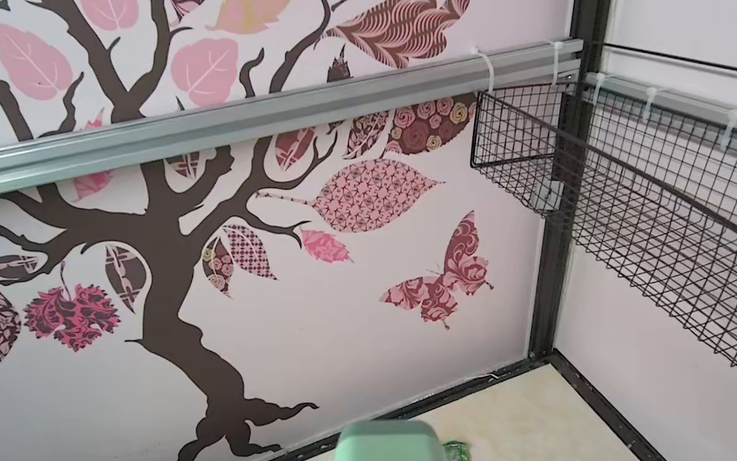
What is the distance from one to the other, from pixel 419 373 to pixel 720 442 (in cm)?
40.8

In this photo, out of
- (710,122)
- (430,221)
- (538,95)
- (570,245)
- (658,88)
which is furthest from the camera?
(570,245)

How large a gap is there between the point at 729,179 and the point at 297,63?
0.440 meters

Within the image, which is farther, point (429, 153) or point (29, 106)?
point (429, 153)

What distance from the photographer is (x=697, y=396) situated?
525mm

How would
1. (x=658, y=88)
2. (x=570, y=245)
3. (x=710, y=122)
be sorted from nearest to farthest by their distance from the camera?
(x=710, y=122) < (x=658, y=88) < (x=570, y=245)

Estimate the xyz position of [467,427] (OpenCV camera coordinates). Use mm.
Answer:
(147, 272, 646)

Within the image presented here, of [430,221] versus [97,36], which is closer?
[97,36]

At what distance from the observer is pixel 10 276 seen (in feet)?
1.592

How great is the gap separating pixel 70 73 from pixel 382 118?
0.974 feet

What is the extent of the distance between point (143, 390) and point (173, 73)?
366 millimetres

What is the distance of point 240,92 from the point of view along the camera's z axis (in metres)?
0.484

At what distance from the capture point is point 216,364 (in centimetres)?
60.8

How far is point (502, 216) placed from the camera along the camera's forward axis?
660 mm

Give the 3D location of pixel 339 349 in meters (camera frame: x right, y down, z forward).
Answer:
(-0.042, 0.164, 0.664)

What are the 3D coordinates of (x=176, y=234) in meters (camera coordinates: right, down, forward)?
(-0.209, 0.006, 0.523)

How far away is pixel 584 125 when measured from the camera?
596mm

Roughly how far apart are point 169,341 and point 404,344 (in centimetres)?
32.9

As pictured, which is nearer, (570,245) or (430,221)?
(430,221)

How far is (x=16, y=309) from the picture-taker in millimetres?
500

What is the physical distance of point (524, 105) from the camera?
0.555 metres

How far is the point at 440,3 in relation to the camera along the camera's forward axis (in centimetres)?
51.1

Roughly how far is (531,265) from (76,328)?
2.028 feet
